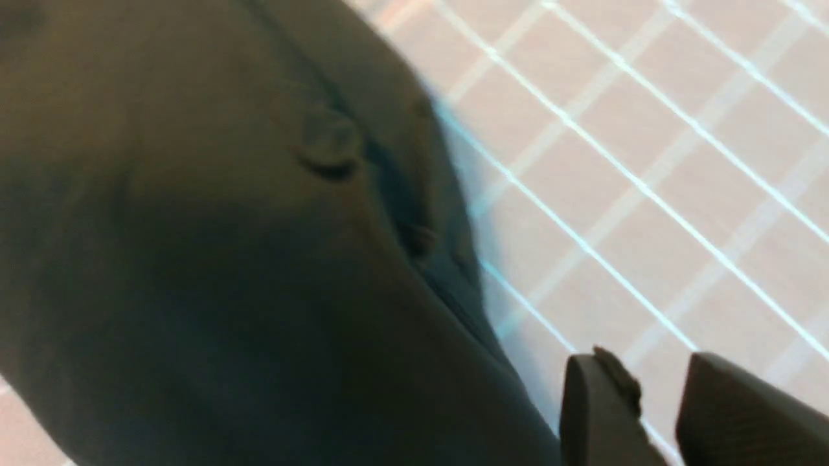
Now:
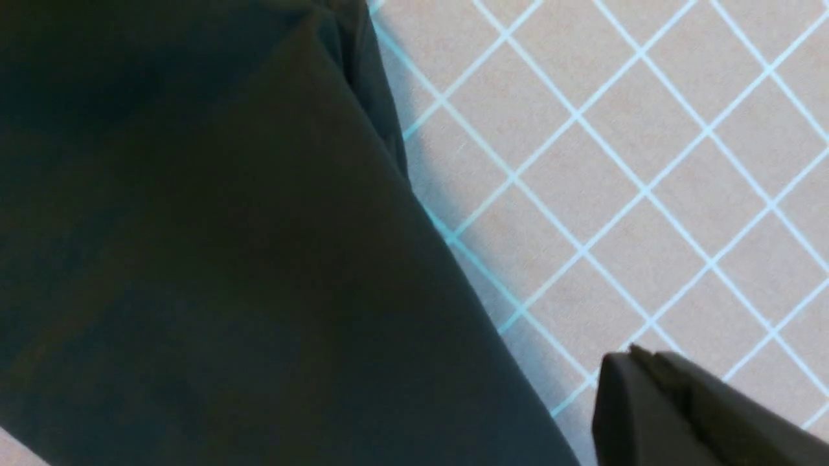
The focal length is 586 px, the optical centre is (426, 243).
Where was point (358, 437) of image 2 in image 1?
out of view
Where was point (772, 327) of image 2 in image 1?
out of view
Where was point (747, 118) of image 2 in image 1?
out of view
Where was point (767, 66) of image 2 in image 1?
out of view
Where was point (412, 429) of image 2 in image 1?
out of view
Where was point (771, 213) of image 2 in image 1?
out of view
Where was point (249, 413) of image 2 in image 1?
out of view
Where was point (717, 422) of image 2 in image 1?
on the gripper
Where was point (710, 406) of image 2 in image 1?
on the gripper
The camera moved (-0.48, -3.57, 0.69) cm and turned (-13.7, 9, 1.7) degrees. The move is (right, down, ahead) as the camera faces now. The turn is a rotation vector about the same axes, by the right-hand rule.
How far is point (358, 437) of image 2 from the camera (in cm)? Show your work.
Same point in image 1: out of view, so can't triangulate
Depth: about 25.6 cm
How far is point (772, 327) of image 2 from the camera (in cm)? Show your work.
Same point in image 1: out of view, so can't triangulate
Depth: about 28.6 cm
